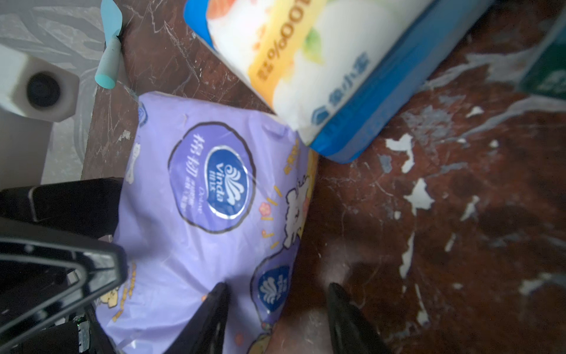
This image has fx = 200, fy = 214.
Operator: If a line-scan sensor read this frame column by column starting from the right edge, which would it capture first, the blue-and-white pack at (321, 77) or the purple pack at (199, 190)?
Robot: The blue-and-white pack
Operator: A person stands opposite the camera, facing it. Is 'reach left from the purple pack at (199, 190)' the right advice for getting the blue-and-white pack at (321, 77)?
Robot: Yes
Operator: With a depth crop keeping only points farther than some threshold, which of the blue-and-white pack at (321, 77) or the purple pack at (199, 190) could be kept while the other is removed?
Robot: The purple pack
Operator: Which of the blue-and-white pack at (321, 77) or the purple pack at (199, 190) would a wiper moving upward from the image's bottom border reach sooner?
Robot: The purple pack
